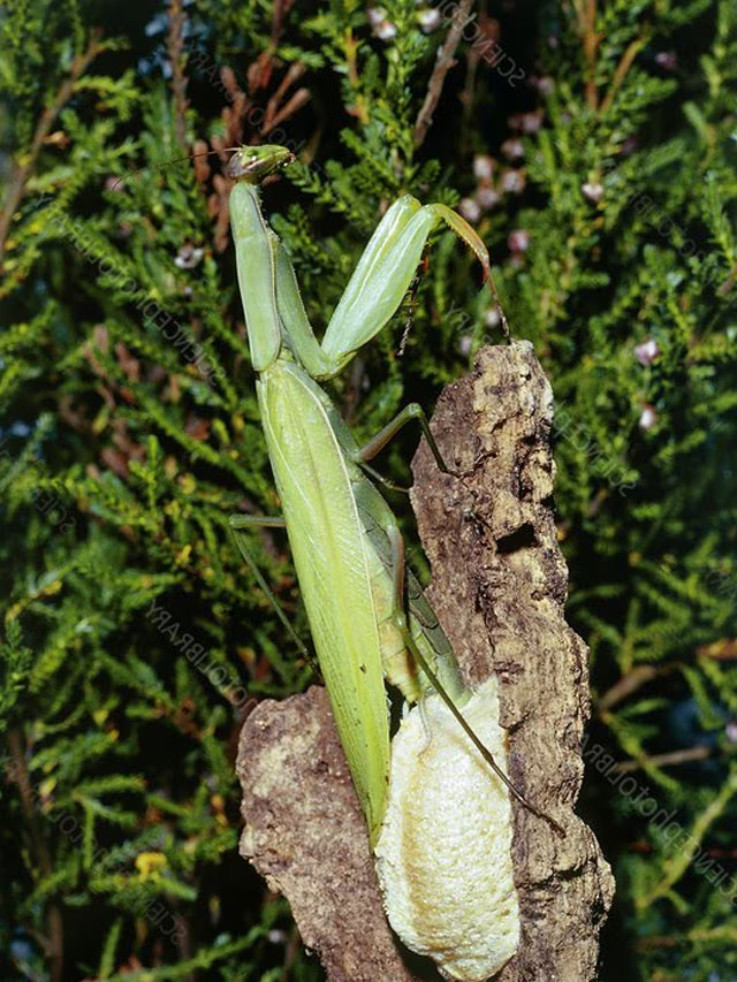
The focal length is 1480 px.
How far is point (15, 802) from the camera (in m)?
0.202
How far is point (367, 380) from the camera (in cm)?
19.4
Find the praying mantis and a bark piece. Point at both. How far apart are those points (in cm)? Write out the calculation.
Praying mantis: at (343, 496), depth ≈ 16.2 cm
Bark piece: at (486, 637), depth ≈ 15.3 cm
Gap across the image ≈ 2.1 cm
Depth gap = 16.2 - 15.3 = 0.9 cm
Total distance = √(gap across the image² + depth gap²) = √(2.1² + 0.9²) = 2.3 cm
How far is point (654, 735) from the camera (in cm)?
21.7
